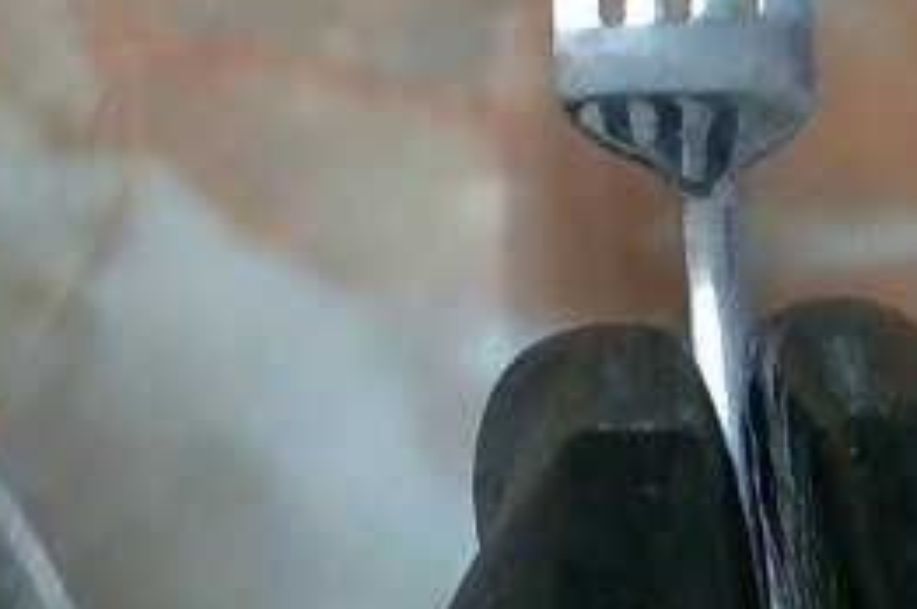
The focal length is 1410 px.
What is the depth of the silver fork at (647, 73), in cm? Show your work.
Actual size ≈ 2.4 cm
Edges: (554, 73), (813, 73)
Size in the image = 813 - 554 = 259 px
Distance = focal length * actual size / size in the image = 1410 * 2.4 / 259 = 13.1 cm
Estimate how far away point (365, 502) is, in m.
0.134
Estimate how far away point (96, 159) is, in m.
0.159
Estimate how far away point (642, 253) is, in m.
0.150
